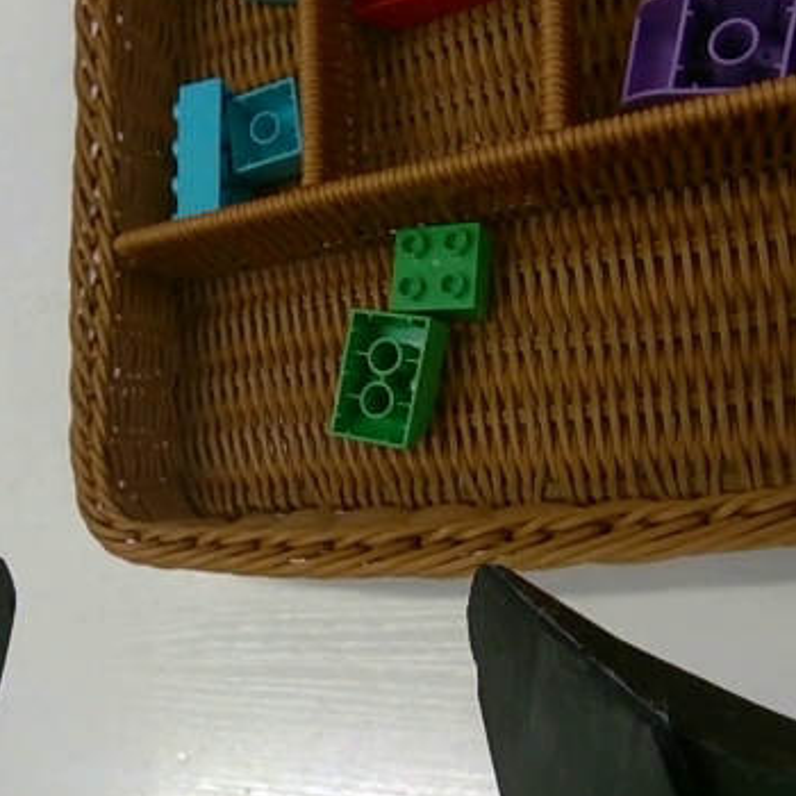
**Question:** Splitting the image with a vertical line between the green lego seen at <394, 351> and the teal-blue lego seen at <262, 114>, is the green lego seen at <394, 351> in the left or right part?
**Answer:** Right.

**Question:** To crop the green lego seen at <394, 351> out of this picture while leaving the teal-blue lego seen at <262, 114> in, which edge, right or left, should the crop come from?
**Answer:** Right.

